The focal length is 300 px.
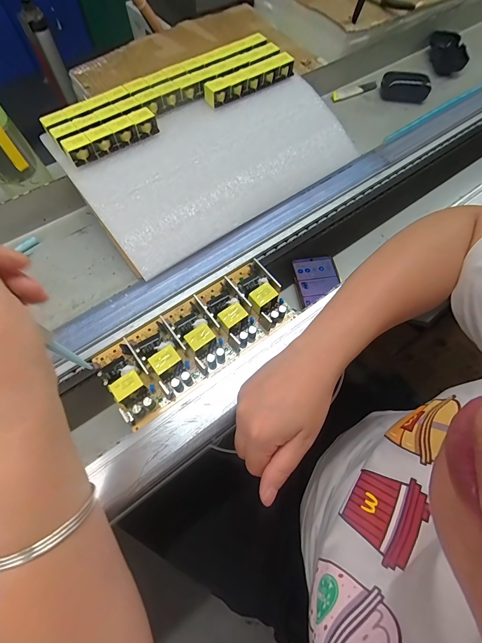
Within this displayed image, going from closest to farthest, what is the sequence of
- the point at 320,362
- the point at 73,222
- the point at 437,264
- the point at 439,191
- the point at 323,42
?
the point at 320,362 < the point at 437,264 < the point at 73,222 < the point at 323,42 < the point at 439,191

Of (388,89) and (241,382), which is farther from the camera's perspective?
(388,89)

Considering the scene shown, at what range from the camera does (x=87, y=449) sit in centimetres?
38.4

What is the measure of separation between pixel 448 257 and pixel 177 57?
1.694 ft

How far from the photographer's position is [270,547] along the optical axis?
0.44 meters

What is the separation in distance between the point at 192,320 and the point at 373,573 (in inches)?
11.32

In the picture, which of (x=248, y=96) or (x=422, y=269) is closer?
(x=422, y=269)

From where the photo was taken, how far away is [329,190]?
43.3cm

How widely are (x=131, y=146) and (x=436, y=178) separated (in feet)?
1.85

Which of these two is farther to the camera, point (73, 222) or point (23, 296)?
point (73, 222)

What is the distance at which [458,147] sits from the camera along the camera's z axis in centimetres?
55.7

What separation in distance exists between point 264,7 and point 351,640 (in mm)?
987

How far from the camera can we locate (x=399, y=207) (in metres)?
0.58

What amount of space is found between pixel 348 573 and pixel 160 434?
0.21 metres

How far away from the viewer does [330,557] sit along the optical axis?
287 mm

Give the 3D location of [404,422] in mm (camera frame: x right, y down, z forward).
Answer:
(172, 106, 313)

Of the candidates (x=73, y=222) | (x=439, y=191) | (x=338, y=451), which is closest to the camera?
(x=73, y=222)

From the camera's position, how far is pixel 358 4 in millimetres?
529

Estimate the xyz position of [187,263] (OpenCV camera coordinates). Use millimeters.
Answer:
(-68, -73, 375)

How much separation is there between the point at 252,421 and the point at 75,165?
1.168 ft

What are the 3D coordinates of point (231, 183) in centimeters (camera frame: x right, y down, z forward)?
(-1.3, -18.0, 39.0)

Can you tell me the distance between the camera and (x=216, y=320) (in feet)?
1.10

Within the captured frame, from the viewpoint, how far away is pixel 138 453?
0.28m
